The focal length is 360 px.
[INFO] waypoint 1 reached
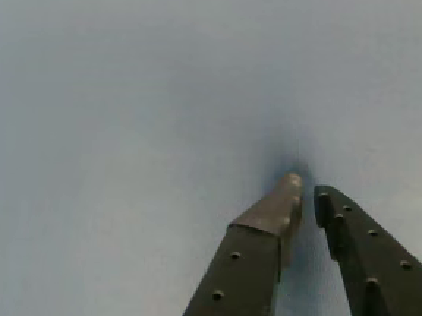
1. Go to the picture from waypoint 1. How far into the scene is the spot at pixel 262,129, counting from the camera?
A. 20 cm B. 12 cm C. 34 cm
B
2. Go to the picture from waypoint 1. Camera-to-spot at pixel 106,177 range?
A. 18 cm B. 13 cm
B
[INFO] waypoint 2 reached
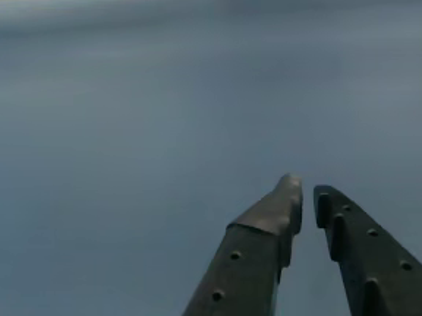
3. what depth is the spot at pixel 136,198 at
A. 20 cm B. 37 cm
A
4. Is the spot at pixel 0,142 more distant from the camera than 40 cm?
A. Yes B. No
B
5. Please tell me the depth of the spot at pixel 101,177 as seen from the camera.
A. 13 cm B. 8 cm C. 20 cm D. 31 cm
C
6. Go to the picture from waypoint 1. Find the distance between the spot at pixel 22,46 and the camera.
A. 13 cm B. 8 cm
A
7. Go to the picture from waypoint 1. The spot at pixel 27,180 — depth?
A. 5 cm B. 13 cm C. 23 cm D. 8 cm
B
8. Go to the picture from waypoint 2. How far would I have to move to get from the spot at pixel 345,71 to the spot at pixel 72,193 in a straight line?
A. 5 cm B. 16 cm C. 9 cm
B
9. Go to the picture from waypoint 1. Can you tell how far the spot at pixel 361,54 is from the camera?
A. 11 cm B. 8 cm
A
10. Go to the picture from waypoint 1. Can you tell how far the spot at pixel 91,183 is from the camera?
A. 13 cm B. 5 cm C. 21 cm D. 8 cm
A
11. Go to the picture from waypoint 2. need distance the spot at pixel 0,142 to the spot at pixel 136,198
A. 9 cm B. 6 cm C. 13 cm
A
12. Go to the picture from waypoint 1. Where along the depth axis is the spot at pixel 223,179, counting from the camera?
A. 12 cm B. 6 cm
A
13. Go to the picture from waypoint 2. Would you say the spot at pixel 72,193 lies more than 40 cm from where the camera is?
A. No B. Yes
A
